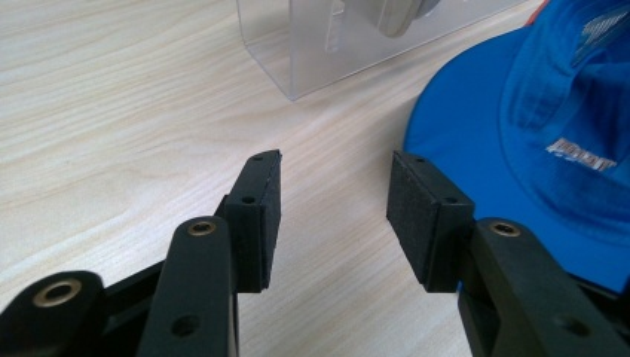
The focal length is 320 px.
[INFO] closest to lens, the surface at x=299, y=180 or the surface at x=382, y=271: surface at x=382, y=271
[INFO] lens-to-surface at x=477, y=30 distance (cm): 25.6
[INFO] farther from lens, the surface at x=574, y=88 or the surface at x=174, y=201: surface at x=574, y=88
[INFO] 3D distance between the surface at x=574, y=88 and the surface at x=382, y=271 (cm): 16.4
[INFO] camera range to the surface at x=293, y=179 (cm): 17.3
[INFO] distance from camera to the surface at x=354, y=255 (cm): 15.3
